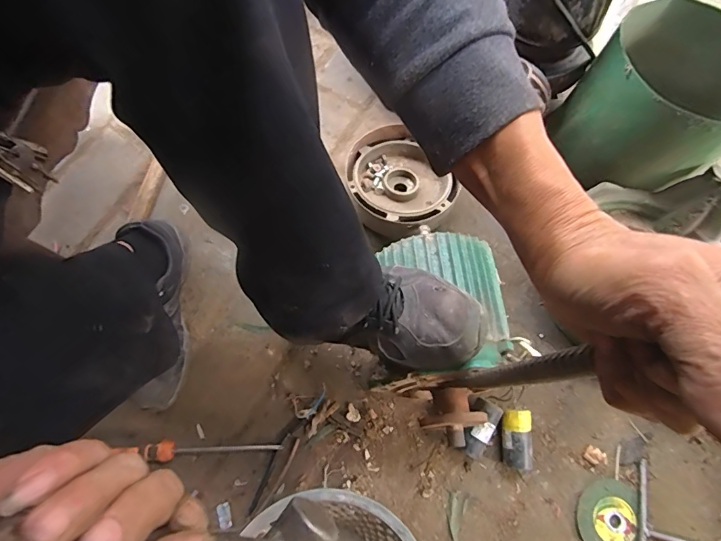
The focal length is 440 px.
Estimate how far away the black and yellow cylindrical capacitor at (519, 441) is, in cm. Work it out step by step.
Edge pixels: (515, 409), (518, 471)
Physical size: about 8.4 cm
Size in pixels = sqrt((518 - 515)^2 + (471 - 409)^2) = 62 px
Distance = focal length * physical size / size in pixels = 440 * 8.4 / 62 = 59.6 cm
